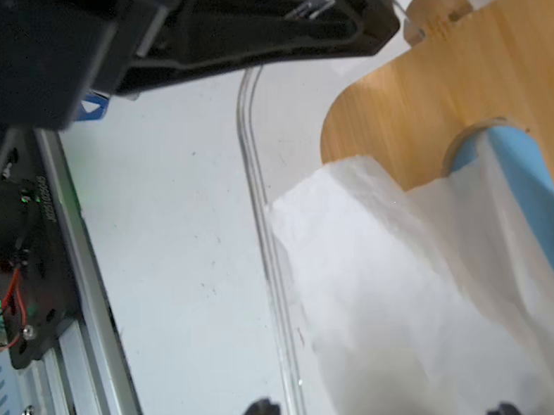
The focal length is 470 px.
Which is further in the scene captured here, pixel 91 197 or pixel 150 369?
pixel 91 197

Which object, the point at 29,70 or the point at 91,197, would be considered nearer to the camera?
the point at 29,70

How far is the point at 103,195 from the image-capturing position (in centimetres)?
37.9

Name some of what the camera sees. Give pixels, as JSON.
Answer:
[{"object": "blue pack", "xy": [548, 207]}, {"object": "box wall", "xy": [271, 252]}]

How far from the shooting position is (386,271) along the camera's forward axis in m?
0.110

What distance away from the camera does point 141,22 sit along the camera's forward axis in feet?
0.272

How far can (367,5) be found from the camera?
0.123 meters

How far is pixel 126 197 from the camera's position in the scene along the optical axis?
362 millimetres

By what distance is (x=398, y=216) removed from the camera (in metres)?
0.112

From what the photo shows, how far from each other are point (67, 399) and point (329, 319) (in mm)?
303

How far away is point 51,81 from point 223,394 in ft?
0.753

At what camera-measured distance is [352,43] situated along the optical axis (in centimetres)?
13.4

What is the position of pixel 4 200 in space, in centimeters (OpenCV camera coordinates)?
(-19.2, -0.8, 39.2)

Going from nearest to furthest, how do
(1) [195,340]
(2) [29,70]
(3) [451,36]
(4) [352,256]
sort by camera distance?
1. (2) [29,70]
2. (4) [352,256]
3. (3) [451,36]
4. (1) [195,340]

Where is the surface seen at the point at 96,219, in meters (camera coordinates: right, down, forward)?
(-0.126, 0.005, 0.379)

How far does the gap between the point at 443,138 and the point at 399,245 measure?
0.046 m

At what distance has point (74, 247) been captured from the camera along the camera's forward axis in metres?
0.386
